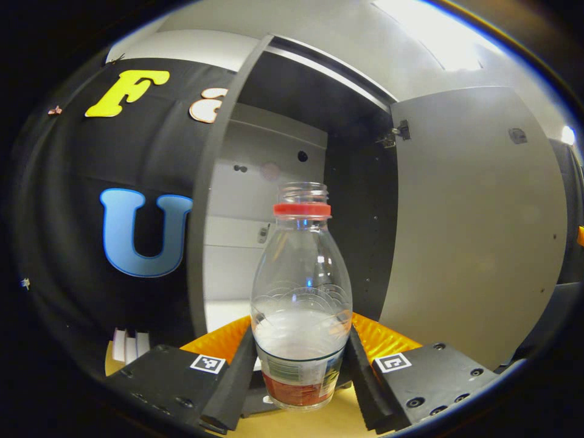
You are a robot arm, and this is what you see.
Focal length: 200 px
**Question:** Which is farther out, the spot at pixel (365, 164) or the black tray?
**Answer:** Not in frame

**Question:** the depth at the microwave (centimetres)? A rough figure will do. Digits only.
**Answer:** Microwave not visible

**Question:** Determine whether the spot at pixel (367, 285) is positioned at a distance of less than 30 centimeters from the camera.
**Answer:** No

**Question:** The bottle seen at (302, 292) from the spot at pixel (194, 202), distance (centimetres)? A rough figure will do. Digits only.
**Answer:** 12

